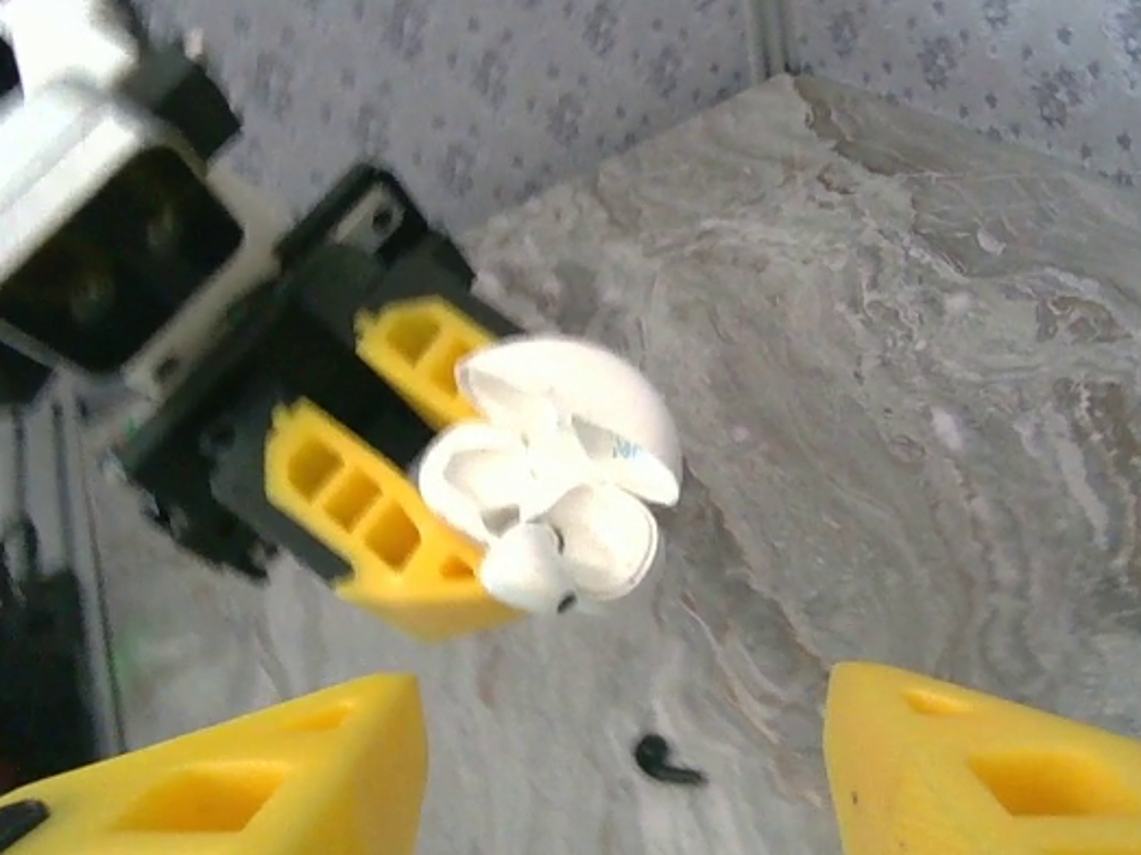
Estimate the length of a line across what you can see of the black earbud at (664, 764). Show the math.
Actual size: about 2.8 cm
Edges: (638, 740), (687, 786)
Size in the image = sqrt((687 - 638)^2 + (786 - 740)^2) = 67 px
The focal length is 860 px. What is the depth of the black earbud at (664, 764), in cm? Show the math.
Distance = focal length * actual size / size in the image = 860 * 2.8 / 67 = 35.9 cm
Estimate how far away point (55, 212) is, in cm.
13.4
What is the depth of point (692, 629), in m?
0.414
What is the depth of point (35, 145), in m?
0.139
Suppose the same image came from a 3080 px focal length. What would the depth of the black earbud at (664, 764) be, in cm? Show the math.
Distance = focal length * actual size / size in the image = 3080 * 2.8 / 67 = 128.7 cm
